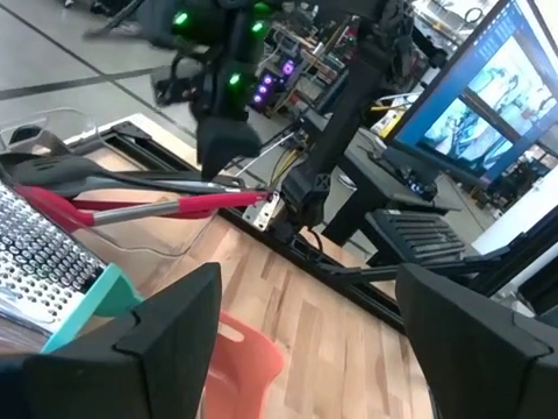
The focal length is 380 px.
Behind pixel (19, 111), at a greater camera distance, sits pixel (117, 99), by 73.9 cm.
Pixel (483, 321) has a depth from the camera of 7.0 cm.
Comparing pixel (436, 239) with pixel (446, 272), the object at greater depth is pixel (436, 239).
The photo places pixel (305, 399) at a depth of 49.6 cm.
